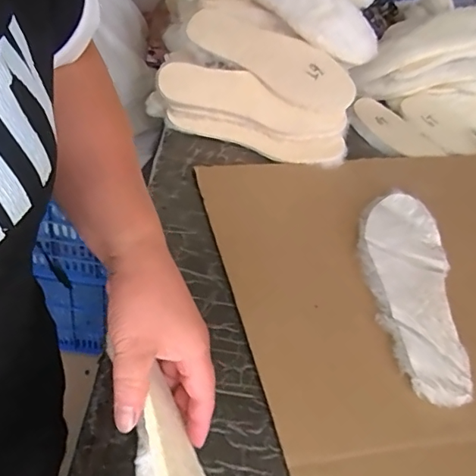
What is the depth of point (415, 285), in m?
0.551
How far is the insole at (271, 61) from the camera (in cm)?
74.0
